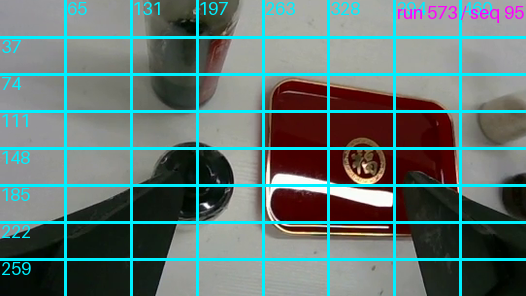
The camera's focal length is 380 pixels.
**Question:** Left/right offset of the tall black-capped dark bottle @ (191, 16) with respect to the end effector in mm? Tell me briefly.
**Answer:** About 65 mm to the left.

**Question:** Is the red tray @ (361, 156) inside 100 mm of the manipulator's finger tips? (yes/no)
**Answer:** no

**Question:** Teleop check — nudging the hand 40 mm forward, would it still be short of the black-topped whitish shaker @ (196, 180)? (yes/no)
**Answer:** yes

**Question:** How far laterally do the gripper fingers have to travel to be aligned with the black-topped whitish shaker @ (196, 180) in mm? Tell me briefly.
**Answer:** 69 mm to the left, approximately.

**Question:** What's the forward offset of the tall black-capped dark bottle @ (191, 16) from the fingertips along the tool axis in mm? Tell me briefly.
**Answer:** Around 127 mm to go.

